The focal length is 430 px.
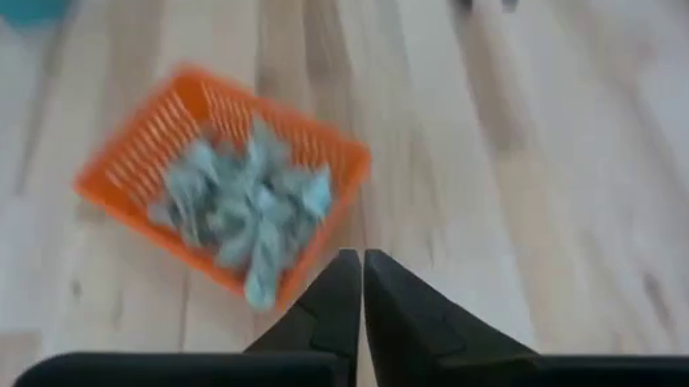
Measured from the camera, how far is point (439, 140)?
13.06 inches

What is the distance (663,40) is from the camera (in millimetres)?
374

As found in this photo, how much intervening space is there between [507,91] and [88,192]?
0.313 metres

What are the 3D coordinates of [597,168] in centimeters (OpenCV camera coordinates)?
(18.3, -1.8, 32.1)

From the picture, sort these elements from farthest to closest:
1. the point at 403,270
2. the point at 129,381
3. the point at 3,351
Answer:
the point at 3,351 → the point at 403,270 → the point at 129,381

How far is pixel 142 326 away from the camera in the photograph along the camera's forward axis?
271mm

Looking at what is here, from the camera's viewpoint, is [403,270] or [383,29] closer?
[403,270]

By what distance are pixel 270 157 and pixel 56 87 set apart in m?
0.224

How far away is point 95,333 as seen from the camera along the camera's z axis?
10.57 inches

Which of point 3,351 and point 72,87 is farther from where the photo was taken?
point 72,87

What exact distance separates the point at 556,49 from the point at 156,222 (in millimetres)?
348

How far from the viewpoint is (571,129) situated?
13.20 inches

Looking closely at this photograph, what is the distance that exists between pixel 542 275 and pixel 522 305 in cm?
2.5

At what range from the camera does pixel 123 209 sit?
280 millimetres

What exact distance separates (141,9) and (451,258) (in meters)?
0.357

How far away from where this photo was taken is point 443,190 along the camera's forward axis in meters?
0.313

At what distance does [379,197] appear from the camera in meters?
0.311

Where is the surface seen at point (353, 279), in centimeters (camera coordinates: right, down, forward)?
(0.2, 1.7, 8.6)

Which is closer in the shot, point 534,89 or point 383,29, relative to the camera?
point 534,89

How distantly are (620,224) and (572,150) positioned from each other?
0.200 feet

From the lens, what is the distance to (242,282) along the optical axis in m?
0.248

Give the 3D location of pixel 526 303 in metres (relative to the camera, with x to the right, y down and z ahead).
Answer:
(0.114, 0.070, 0.279)

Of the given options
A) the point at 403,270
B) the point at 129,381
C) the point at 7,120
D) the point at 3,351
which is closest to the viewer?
the point at 129,381
